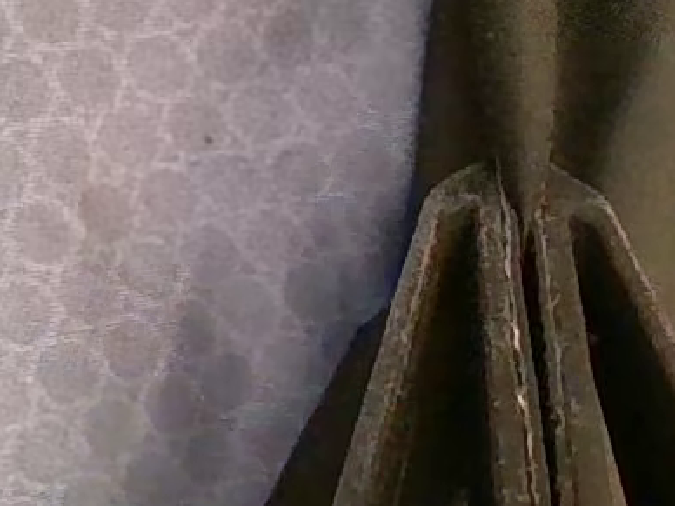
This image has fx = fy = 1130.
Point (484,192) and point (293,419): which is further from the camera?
point (293,419)

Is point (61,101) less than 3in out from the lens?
no

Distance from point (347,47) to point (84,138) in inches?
1.3in

